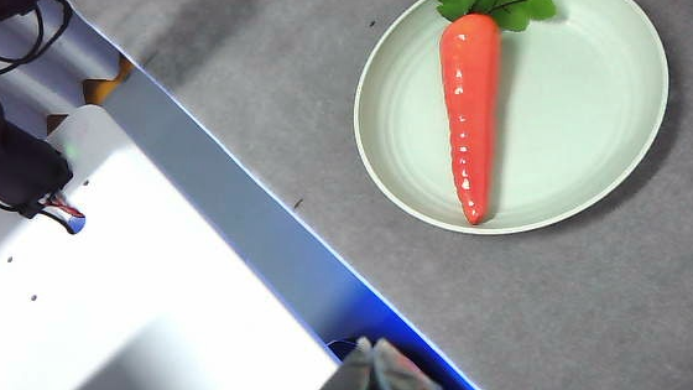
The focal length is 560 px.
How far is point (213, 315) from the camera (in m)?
0.402
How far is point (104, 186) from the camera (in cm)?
47.2
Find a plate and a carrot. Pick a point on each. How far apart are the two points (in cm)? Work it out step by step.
Plate: pixel (584, 73), depth ≈ 37.2 cm
Carrot: pixel (483, 10), depth ≈ 38.2 cm
Gap across the image ≈ 8.0 cm
Depth gap = 38.2 − 37.2 = 1.0 cm
Distance = √(gap across the image² + depth gap²) = √(8.0² + 1.0²) = 8.1 cm
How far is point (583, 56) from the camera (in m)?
0.376
